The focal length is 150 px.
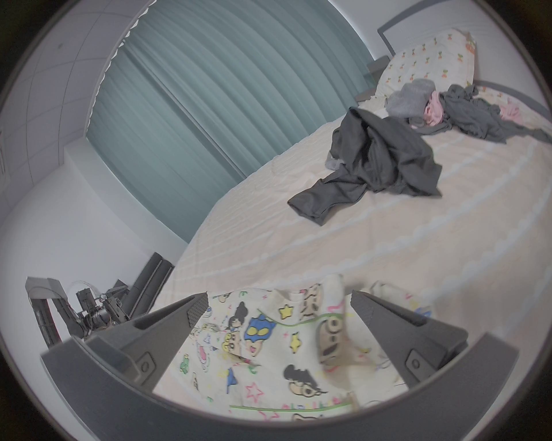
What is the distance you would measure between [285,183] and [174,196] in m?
1.859

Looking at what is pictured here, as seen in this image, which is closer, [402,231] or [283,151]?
[402,231]

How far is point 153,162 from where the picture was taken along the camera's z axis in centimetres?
144.9

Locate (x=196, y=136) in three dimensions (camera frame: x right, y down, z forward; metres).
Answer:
(-0.814, -0.863, 1.283)

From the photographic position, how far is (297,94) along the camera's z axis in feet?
3.356

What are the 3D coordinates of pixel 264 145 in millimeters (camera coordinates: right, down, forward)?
(-113, -714, 1326)

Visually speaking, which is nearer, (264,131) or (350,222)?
(350,222)

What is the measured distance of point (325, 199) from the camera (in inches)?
11.42

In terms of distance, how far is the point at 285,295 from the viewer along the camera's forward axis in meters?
0.216

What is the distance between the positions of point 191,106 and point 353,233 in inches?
66.82

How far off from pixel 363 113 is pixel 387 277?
243 millimetres

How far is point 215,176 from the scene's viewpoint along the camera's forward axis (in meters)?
1.561

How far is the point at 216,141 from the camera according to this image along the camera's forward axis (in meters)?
1.315

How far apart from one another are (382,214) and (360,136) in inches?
5.19

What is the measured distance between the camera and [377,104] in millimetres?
577

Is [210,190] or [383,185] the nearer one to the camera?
[383,185]

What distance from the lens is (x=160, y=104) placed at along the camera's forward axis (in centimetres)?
104.1

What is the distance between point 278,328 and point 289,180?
0.485m

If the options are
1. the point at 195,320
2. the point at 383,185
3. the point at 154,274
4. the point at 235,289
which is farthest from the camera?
the point at 154,274

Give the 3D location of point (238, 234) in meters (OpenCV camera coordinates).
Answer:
(-0.131, 0.047, 0.517)

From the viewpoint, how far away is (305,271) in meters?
0.230

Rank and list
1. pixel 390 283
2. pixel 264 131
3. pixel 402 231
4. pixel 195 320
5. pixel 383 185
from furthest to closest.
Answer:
1. pixel 264 131
2. pixel 383 185
3. pixel 402 231
4. pixel 390 283
5. pixel 195 320

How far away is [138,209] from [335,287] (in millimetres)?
2735
